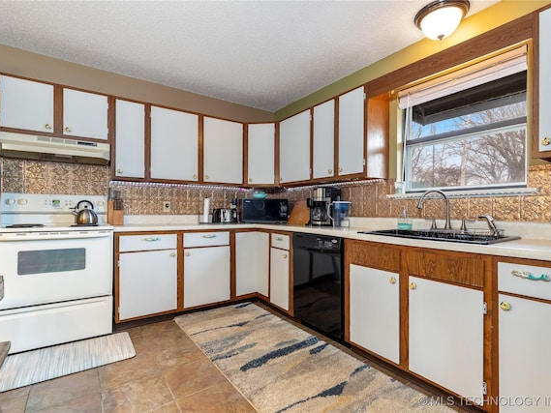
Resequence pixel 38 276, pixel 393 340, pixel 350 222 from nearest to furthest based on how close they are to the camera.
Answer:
pixel 393 340 < pixel 38 276 < pixel 350 222

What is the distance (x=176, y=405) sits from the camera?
1654 mm

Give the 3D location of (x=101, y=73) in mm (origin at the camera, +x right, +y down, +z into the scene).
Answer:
(-1770, -1362, 3117)

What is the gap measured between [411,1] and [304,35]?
0.81m

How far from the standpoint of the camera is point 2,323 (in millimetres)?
2212

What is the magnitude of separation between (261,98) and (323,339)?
291 cm

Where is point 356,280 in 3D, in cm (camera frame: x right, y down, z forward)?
(59, 53, 215)

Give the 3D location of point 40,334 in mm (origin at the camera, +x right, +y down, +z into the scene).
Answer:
(-1765, 962, 2317)

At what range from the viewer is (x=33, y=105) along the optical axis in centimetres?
259

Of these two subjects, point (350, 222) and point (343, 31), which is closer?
point (343, 31)

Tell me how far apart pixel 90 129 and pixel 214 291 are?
1.95 meters

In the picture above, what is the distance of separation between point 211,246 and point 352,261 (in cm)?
152

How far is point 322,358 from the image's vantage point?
211cm

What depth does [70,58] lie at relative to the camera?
114 inches

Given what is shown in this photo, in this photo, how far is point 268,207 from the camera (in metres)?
3.60

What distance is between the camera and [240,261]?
10.7 feet

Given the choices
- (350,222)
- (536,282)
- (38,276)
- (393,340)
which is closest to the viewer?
(536,282)

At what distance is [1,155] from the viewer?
256 centimetres

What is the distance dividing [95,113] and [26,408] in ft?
7.57

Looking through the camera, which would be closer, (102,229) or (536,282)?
(536,282)

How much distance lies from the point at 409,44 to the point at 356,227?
168 centimetres

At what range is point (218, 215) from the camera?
3.63 meters

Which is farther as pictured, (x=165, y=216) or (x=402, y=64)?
(x=165, y=216)
